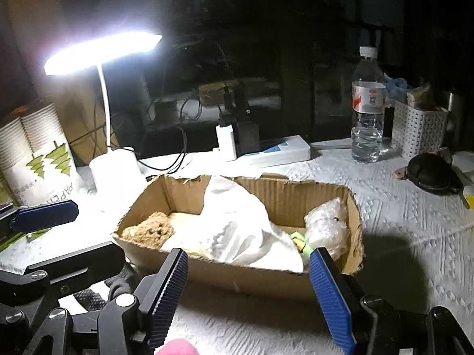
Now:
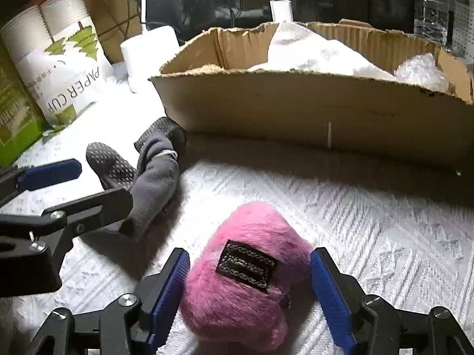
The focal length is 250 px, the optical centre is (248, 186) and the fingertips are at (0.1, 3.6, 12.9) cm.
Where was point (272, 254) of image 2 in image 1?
out of view
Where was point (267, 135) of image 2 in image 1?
[195, 280]
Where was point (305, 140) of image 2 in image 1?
[222, 287]
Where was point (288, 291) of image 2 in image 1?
out of view
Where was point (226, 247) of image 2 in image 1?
out of view
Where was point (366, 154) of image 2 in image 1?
[265, 298]
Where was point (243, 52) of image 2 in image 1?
[185, 195]
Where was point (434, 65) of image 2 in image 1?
[337, 213]
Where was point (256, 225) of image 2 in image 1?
[172, 354]
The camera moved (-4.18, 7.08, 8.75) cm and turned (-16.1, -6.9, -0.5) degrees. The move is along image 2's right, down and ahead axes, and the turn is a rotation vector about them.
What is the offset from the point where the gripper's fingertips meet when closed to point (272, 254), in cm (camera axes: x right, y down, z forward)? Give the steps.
Match in image 1: out of view, so can't triangulate
Depth by eye ≈ 10.9 cm
Right of the camera = (x − centre x) × depth / focal length = (272 − 248) × 10.9 / 250 = 1.0 cm
Down from the camera = (y − centre y) × depth / focal length = (254 − 186) × 10.9 / 250 = 3.0 cm
Offset = (right, down, depth) − fingertips = (1.0, 3.0, 10.9) − (0.1, 3.6, 12.9) = (0.9, -0.6, -2.0) cm
Between the fingers? maybe
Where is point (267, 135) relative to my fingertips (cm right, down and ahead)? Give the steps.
Match in image 1: (195, 280)
Lens distortion: too large to triangulate
Depth by eye ≈ 19.8 cm
Right of the camera = (x − centre x) × depth / focal length = (267 − 248) × 19.8 / 250 = 1.5 cm
Down from the camera = (y − centre y) × depth / focal length = (135 − 186) × 19.8 / 250 = -4.0 cm
Offset = (right, down, depth) − fingertips = (1.5, -4.0, 19.8) − (0.1, 3.6, 12.9) = (1.4, -7.6, 6.9) cm
Between the fingers? no
